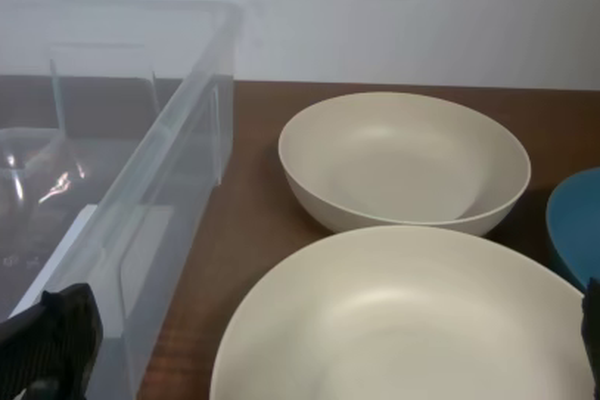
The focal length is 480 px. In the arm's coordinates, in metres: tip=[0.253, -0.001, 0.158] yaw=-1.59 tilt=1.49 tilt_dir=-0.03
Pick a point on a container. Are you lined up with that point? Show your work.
Container: at (46, 151)
Spot straight below the gripper: below the image
Offset right in the image ≈ -0.263 m
Offset up in the image ≈ 0.318 m
Image right, in the arm's axes = (cos(yaw), sin(yaw)) = (cos(-1.59), sin(-1.59)) = (-0.019, -1.000)
Image up, in the arm's axes = (-sin(yaw), cos(yaw)) = (1.000, -0.019)
Move = offset right × image right + offset up × image up = -0.263 × (-0.019, -1.000) + 0.318 × (1.000, -0.019) = (0.323, 0.257) m
New position = tip + move = (0.253, -0.001) + (0.323, 0.257) = (0.576, 0.256) m
Length of the move = √(0.323² + 0.257²) = 0.413 m
Lined up (within 0.02 m)? 0.413 ≥ 0.02, so no
